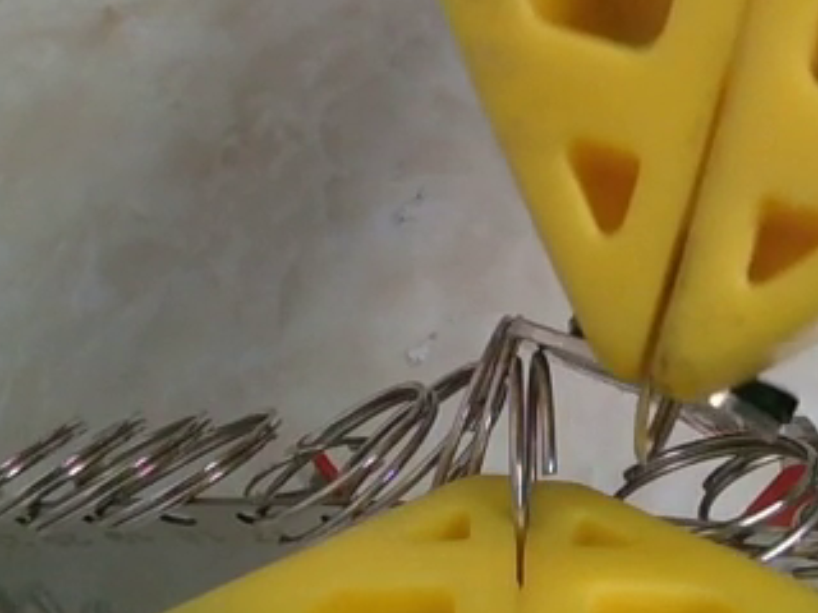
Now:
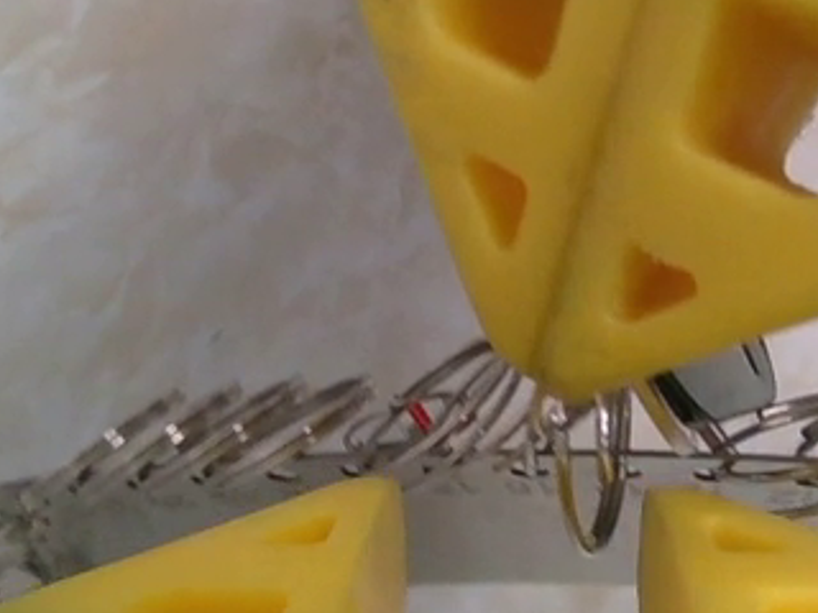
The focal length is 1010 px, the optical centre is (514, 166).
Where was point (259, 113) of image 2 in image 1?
[146, 220]
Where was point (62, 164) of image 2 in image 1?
out of view
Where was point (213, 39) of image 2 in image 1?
[103, 147]
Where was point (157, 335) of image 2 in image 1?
[40, 434]
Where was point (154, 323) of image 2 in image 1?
[38, 422]
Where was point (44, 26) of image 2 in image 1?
out of view
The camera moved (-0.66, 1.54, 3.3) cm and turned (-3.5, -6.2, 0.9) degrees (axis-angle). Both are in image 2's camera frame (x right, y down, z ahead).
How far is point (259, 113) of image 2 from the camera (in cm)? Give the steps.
Same point in image 1: (146, 220)
Lens distortion: small
With the camera's turn undone = (146, 220) rotated by (3.5, 6.2, -0.9) degrees = (266, 162)
Disparity in y = 162 - 113 = 49 px
Pixels from centre = 162 - 166 = -4 px
Depth = (focal length * move down - pixels from centre * move ahead) / disparity = (1010 * 1.54 - (-4) * 3.3) / 49 = (1555.4 - (-13.2)) / 49 = 1568.6 / 49 = 32.0 cm
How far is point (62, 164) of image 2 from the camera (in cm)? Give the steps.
Same point in image 1: out of view, so can't triangulate
Estimated depth ≈ 30.9 cm
